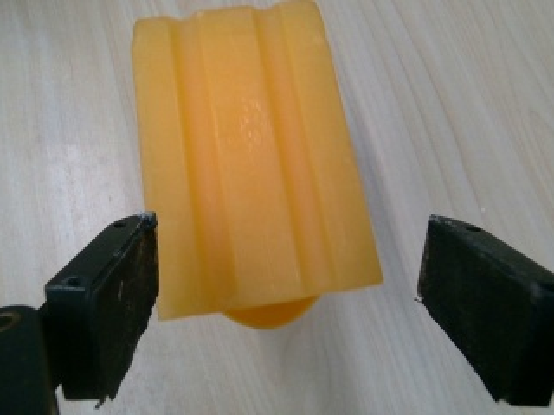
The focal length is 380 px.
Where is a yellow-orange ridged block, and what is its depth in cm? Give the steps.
Pixel: (253, 187)
Endpoints: (144, 179), (353, 155)
Apparent size = sqrt((353 - 144)^2 + (179 - 155)^2) = 210 px
Physical size: about 7.2 cm
Depth = focal length * physical size / apparent size = 380 * 7.2 / 210 = 13.0 cm
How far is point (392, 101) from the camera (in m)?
0.226
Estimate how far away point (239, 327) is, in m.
0.196
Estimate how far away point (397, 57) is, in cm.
23.3
